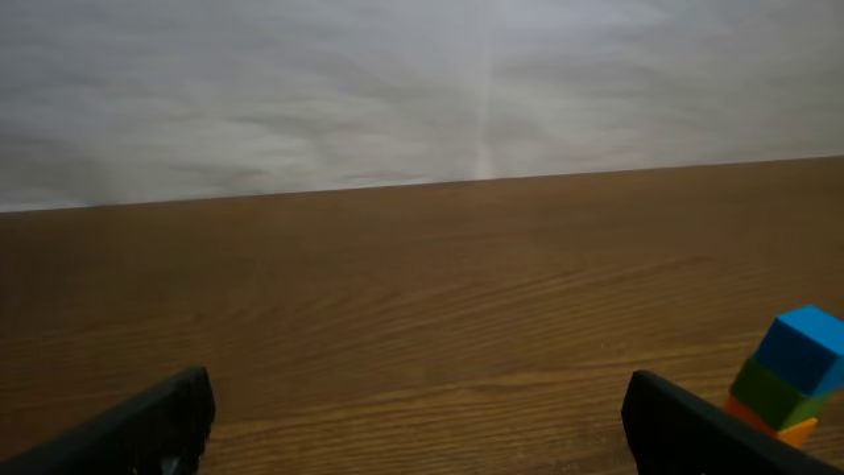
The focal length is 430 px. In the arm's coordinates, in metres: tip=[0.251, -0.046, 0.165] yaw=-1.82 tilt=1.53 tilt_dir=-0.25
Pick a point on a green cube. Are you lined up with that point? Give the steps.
Green cube: at (772, 393)
Spot straight below the gripper: below the image
Offset right in the image ~ 0.181 m
Offset up in the image ~ 0.087 m
Image right, in the arm's axes = (cos(yaw), sin(yaw)) = (cos(-1.82), sin(-1.82)) = (-0.247, -0.969)
Image up, in the arm's axes = (-sin(yaw), cos(yaw)) = (0.969, -0.247)
Move = offset right * image right + offset up * image up = 0.181 * (-0.247, -0.969) + 0.087 * (0.969, -0.247) = (0.040, -0.197) m
New position = tip + move = (0.251, -0.046) + (0.040, -0.197) = (0.291, -0.243) m
Distance to move = sqrt(0.040**2 + (-0.197)**2) = 0.201 m
Lined up (within 0.02 m)? 0.201 >= 0.02, so no
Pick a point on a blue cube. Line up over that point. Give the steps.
Blue cube: at (806, 348)
Spot straight below the gripper: below the image
Offset right in the image ~ 0.185 m
Offset up in the image ~ 0.088 m
Image right, in the arm's axes = (cos(yaw), sin(yaw)) = (cos(-1.82), sin(-1.82)) = (-0.247, -0.969)
Image up, in the arm's axes = (-sin(yaw), cos(yaw)) = (0.969, -0.247)
Move = offset right * image right + offset up * image up = 0.185 * (-0.247, -0.969) + 0.088 * (0.969, -0.247) = (0.040, -0.201) m
New position = tip + move = (0.251, -0.046) + (0.040, -0.201) = (0.291, -0.247) m
Distance to move = sqrt(0.040**2 + (-0.201)**2) = 0.205 m
Lined up already (within 0.02 m)? 0.205 >= 0.02, so no
